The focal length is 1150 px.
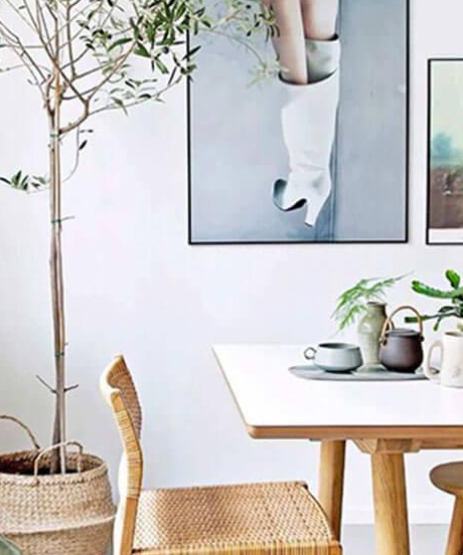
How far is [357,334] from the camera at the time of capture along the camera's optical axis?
3006mm

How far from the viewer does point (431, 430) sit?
7.67 feet

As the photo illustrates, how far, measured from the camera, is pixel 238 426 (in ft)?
14.6

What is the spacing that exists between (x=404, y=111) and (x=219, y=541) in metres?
2.26

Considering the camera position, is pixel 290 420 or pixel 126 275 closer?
pixel 290 420

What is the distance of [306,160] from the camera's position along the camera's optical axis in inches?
171

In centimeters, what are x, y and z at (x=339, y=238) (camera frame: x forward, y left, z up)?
(440, -41, 15)

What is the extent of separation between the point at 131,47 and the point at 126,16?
1.06ft

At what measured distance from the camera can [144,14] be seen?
149 inches

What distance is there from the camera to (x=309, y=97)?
432 centimetres

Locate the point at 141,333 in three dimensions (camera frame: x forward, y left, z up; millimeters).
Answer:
(4372, 344, -212)

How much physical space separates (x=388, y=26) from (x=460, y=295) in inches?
68.1

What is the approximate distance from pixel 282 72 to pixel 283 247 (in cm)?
66

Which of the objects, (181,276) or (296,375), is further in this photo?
(181,276)

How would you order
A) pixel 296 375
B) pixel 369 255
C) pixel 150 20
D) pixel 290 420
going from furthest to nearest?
pixel 369 255 > pixel 150 20 > pixel 296 375 > pixel 290 420

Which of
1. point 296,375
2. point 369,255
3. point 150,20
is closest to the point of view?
point 296,375

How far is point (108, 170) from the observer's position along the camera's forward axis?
4.30 meters

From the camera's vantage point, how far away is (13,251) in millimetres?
4295

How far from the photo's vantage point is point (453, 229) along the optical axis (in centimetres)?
444

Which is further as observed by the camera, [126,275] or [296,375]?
[126,275]

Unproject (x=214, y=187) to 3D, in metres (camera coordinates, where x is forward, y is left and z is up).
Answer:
(4.32, 0.06, 0.34)

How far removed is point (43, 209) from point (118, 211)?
28 centimetres

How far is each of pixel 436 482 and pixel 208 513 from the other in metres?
0.77
